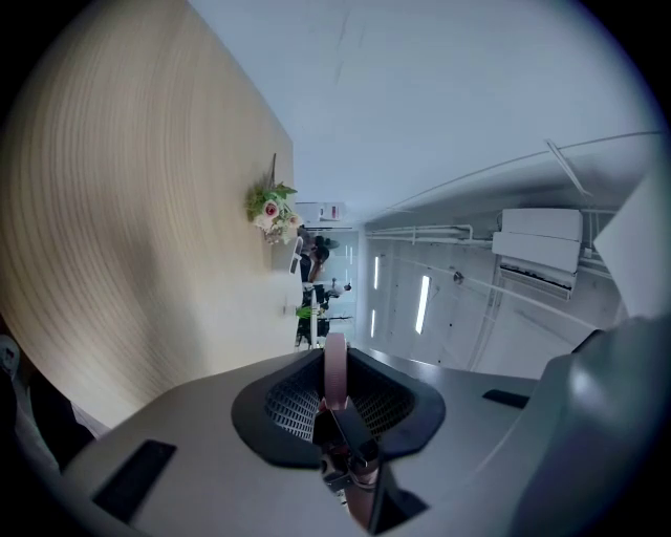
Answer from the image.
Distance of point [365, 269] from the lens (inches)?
215.0 in.
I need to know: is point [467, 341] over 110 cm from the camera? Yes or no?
Yes.
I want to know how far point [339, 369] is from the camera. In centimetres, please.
8.9 cm.
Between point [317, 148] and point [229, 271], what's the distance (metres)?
1.002 m.
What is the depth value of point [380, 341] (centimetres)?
587.0 cm.
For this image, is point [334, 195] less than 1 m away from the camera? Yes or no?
No.
